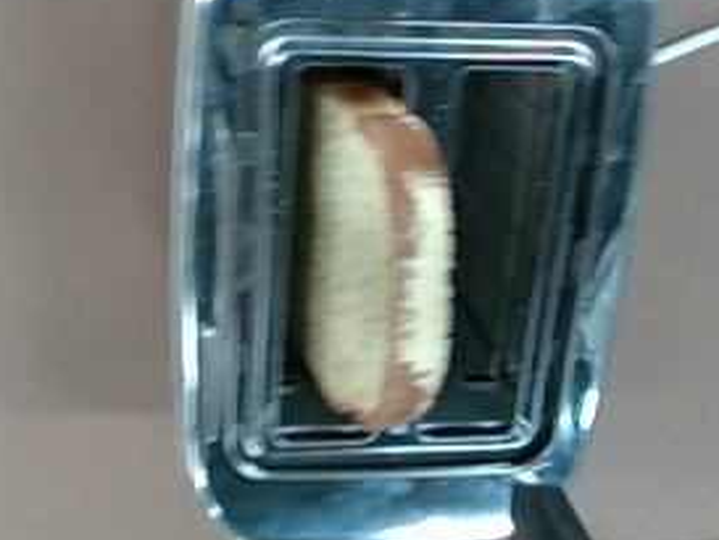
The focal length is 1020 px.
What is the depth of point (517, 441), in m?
0.375
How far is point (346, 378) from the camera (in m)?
0.331
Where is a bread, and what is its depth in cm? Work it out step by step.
Position in the image: (377, 256)
Endpoints: (370, 430), (381, 83)
Span in the image = sqrt((381 - 370)**2 + (430 - 83)**2) = 347 px
True span ~ 11.0 cm
Distance = focal length * true span / span in the image = 1020 * 11.0 / 347 = 32.3 cm
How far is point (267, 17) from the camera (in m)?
0.307
